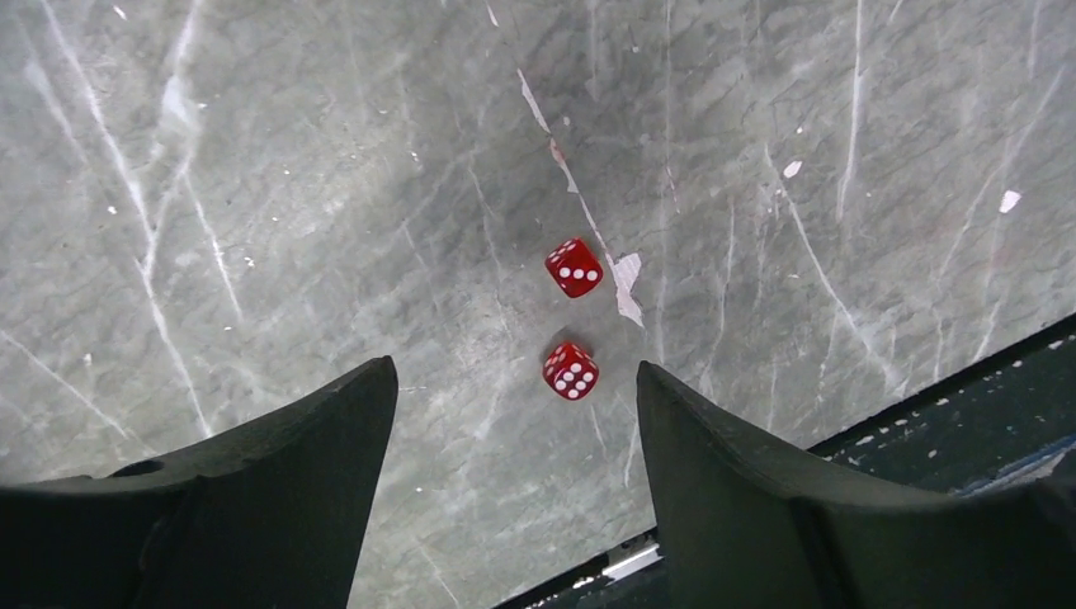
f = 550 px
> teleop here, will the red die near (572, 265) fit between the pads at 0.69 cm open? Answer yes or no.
No
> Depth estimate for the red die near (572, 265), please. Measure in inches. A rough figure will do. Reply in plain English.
Along the camera's viewing axis, the red die near (572, 265) is 8 in out.
